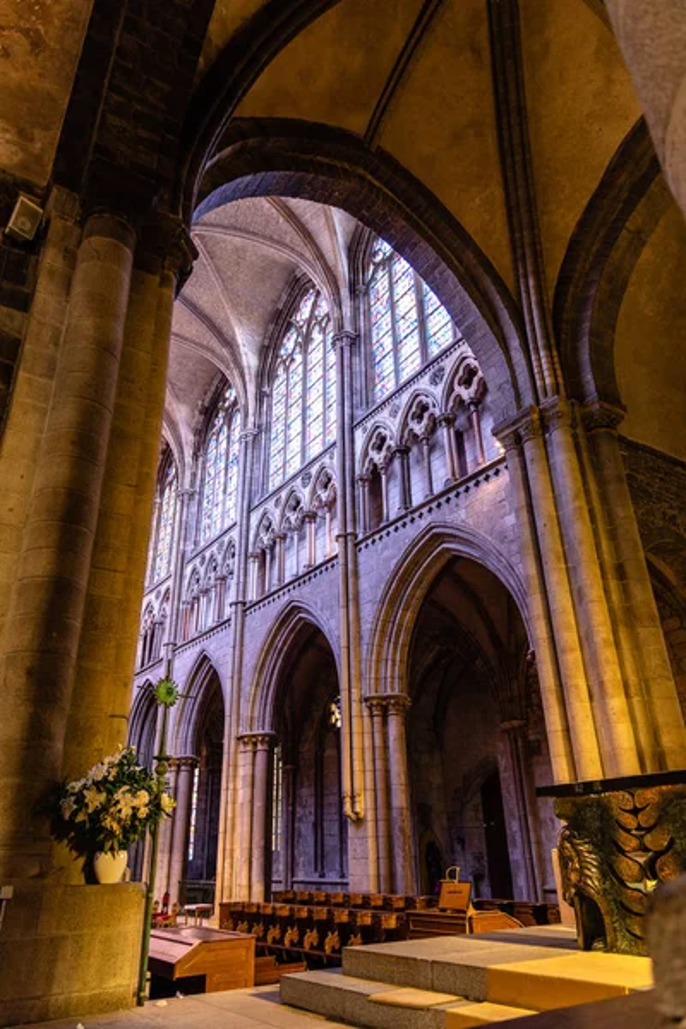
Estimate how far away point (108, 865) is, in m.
3.904
